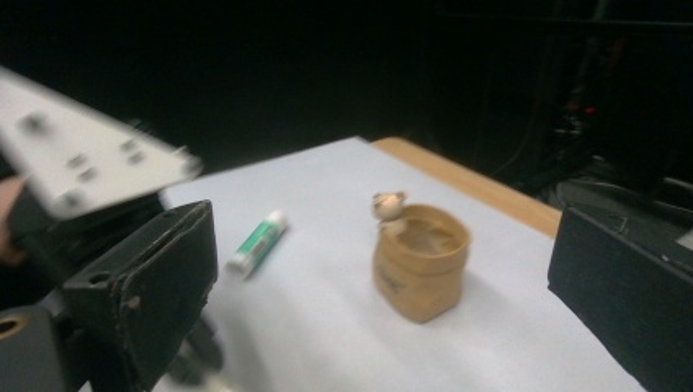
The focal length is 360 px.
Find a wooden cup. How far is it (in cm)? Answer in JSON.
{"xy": [420, 262], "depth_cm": 27.4}
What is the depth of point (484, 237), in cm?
41.4
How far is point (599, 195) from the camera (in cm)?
167.3
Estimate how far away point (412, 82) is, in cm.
149.9
